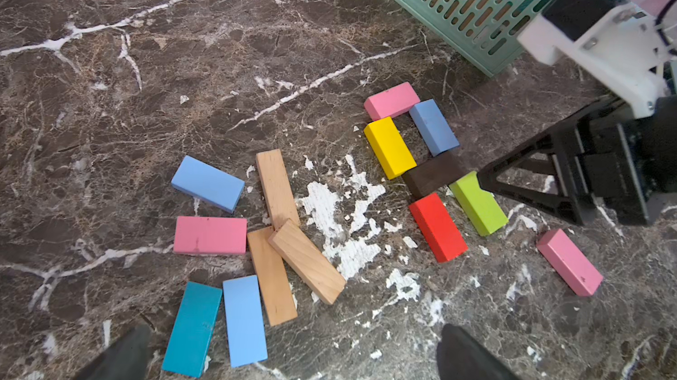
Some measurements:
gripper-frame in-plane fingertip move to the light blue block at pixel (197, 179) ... 4 inches left and 2 inches down.
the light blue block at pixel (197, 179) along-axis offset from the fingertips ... 7 inches.
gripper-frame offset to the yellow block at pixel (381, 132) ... 4 inches right, 1 inch down and 10 inches forward.
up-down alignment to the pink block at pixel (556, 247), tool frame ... For the arm to point straight at the pink block at pixel (556, 247), its up/down shift in the gripper's frame is 5 inches down.
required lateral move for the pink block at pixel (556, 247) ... Right.
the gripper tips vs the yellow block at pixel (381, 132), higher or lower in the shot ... Lower.
